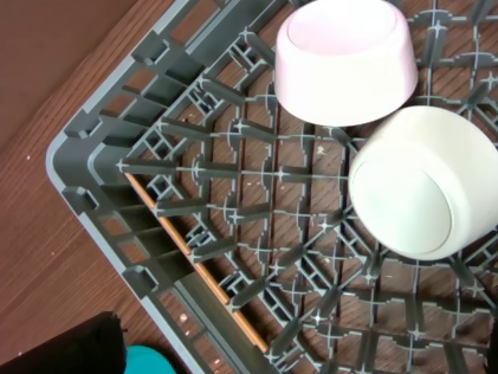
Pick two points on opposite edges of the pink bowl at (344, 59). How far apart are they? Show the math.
True span ≈ 10.2 cm
Edges: (276, 60), (414, 60)
Apparent span = 414 - 276 = 138 px
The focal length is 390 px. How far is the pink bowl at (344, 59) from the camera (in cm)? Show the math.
Distance = focal length × true span / apparent span = 390 × 10.2 / 138 = 28.8 cm
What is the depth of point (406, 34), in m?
0.273
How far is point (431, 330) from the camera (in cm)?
36.4
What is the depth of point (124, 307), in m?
0.453
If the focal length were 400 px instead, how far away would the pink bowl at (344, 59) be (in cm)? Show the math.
Distance = focal length × true span / apparent span = 400 × 10.2 / 138 = 29.6 cm
